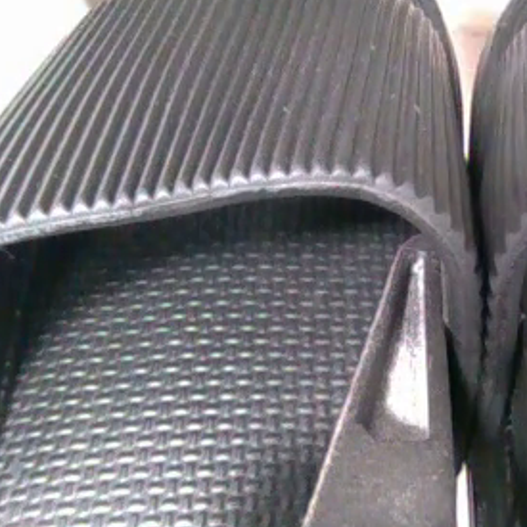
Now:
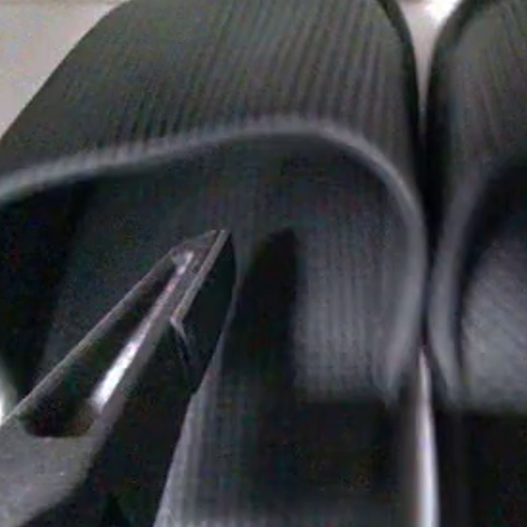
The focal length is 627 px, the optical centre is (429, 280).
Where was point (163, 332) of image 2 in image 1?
on the gripper
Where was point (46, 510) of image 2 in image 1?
on the gripper
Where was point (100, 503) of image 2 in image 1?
on the gripper
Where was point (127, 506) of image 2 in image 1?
on the gripper
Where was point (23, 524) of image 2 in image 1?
on the gripper
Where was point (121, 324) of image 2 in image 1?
on the gripper
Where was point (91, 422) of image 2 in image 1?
on the gripper
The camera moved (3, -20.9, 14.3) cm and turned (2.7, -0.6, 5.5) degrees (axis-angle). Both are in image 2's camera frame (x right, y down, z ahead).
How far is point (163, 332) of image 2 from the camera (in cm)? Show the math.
Match in image 1: it moves with the camera, so can't triangulate
Depth ≈ 9.7 cm
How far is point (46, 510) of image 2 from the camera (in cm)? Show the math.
Match in image 1: it moves with the camera, so can't triangulate
Depth ≈ 6.6 cm
